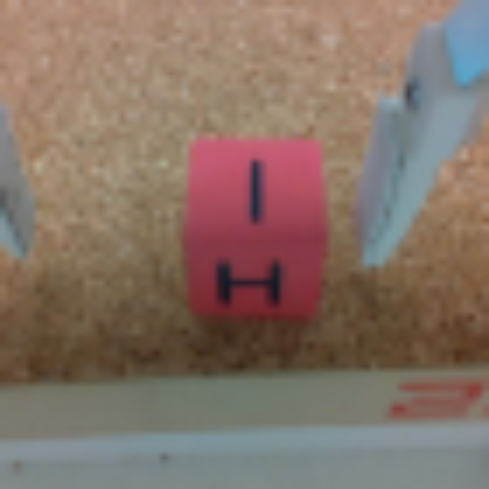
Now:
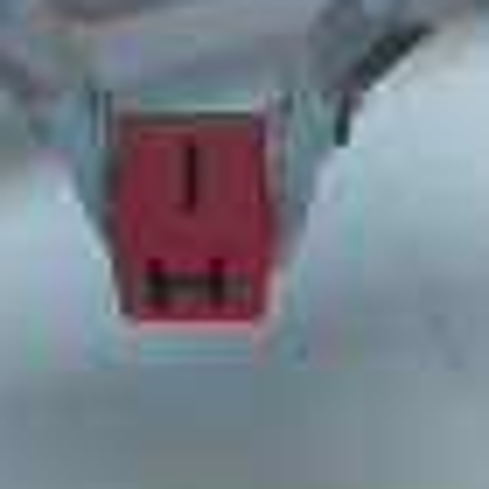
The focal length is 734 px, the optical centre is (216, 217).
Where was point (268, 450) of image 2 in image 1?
out of view
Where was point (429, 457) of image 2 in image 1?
out of view
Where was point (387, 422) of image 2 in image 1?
out of view
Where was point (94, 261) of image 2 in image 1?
out of view
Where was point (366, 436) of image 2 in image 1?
out of view
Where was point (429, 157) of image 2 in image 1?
out of view
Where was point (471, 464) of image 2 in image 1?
out of view
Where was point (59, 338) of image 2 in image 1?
out of view
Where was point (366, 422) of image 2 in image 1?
out of view
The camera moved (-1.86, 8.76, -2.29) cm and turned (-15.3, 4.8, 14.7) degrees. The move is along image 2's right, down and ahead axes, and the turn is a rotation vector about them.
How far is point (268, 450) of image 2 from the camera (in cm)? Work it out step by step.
Same point in image 1: out of view, so can't triangulate
Estimated depth ~ 26.9 cm
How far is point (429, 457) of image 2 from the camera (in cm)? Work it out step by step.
Same point in image 1: out of view, so can't triangulate
Estimated depth ~ 26.2 cm
